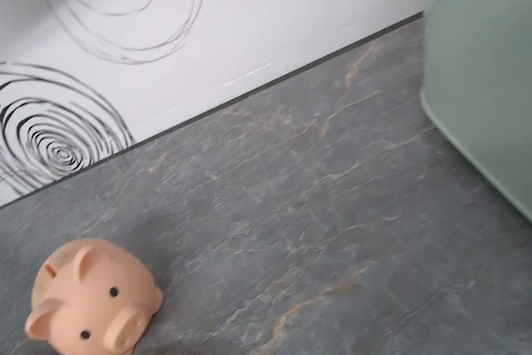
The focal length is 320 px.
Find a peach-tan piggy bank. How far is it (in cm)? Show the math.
Position in the image: (96, 297)
Endpoints: (38, 272), (144, 330)
Span in the image = √((144 − 38)² + (330 − 272)²) = 121 px
Physical span ≈ 10.6 cm
Depth = focal length × physical span ÷ span in the image = 320 × 10.6 ÷ 121 = 28.0 cm
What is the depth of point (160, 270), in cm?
36.2
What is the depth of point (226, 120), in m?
0.439
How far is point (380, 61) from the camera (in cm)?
35.9
